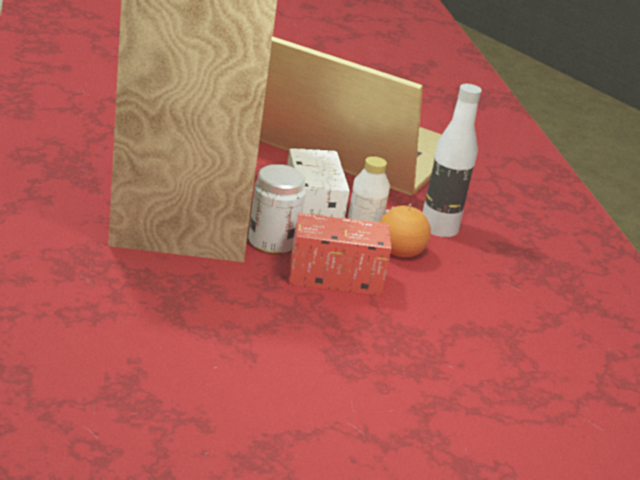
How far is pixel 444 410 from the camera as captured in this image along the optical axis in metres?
1.34

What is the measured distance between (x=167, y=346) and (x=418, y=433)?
0.32 m

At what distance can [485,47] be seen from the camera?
472.5cm

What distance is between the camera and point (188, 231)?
1.54m

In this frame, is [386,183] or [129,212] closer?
[129,212]

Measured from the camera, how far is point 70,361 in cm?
132.0

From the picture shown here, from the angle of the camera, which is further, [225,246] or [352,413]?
[225,246]

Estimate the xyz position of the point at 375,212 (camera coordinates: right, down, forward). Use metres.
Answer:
(0.081, -0.040, 1.642)

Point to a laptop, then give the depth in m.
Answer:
(346, 114), 1.751 m

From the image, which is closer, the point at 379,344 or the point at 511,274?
the point at 379,344

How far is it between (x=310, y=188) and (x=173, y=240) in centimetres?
22.1

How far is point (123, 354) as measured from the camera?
134.6 centimetres

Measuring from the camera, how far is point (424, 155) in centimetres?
191.3

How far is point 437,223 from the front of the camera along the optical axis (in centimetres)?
169.4

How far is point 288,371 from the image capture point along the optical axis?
53.66 inches

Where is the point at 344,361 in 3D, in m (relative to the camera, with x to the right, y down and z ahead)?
(0.030, 0.151, 1.396)

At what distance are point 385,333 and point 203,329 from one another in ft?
0.78

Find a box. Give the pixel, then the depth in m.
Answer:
(340, 254), 1.502 m

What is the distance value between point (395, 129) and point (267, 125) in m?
0.25
